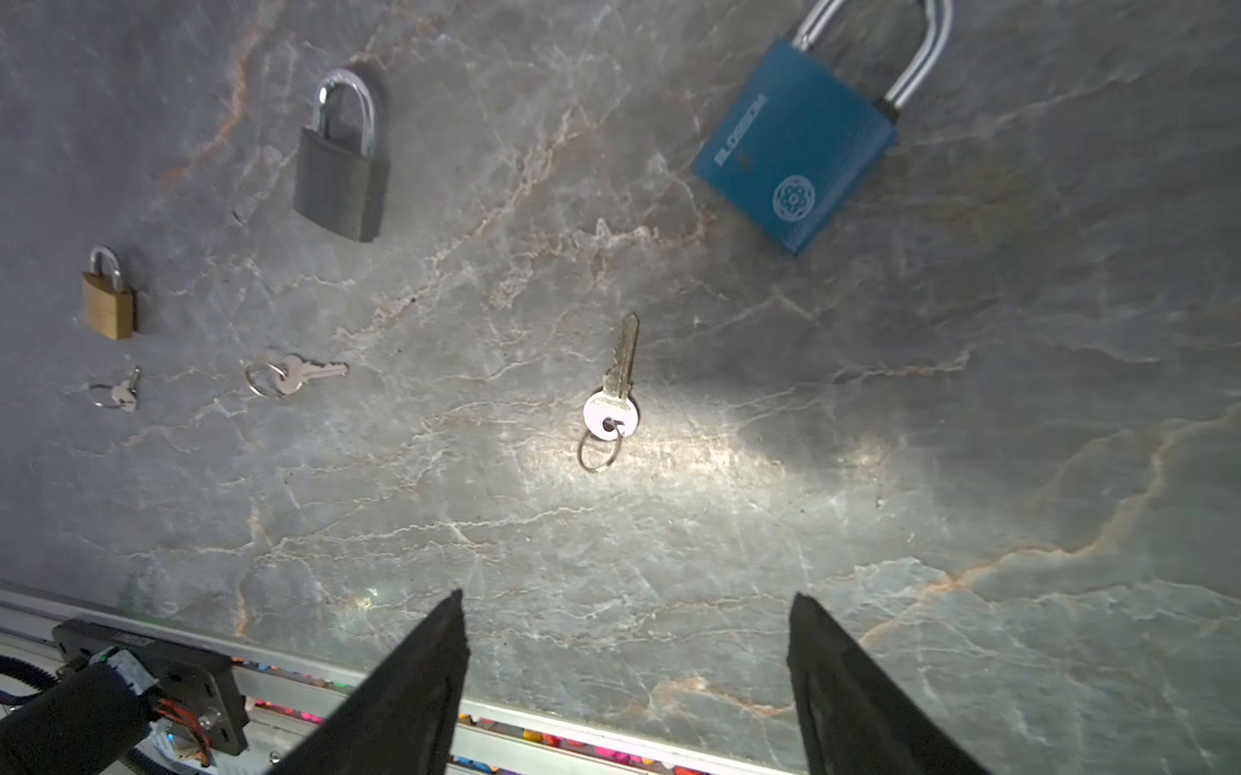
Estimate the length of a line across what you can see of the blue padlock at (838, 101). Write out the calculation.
Physical span ≈ 3.7 cm
Opposite edges: (769, 49), (892, 141)
Span in the image = √((892 - 769)² + (141 - 49)²) = 154 px
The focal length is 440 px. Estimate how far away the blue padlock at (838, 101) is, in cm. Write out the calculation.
Depth = focal length · physical span / span in the image = 440 · 3.7 / 154 = 10.6 cm
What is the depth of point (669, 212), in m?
0.134
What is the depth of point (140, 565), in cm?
29.2
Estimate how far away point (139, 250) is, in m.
0.214
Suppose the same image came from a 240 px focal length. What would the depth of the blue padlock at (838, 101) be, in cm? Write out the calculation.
Depth = focal length · physical span / span in the image = 240 · 3.7 / 154 = 5.8 cm
